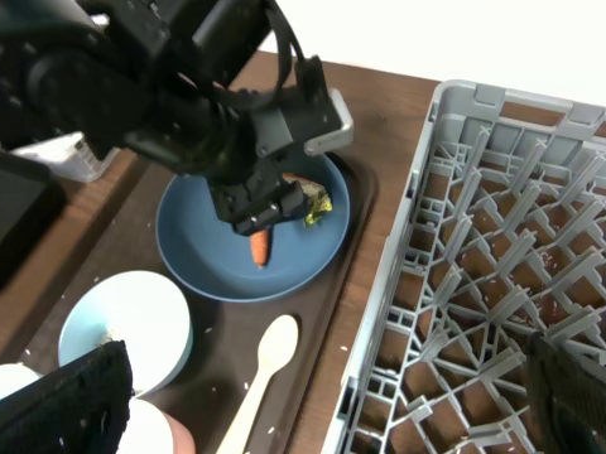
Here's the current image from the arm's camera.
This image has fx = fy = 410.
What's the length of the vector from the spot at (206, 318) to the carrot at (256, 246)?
~89 millimetres.
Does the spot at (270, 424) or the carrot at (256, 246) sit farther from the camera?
The carrot at (256, 246).
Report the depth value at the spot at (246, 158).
~316 millimetres.
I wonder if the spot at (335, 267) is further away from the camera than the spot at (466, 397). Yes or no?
Yes.
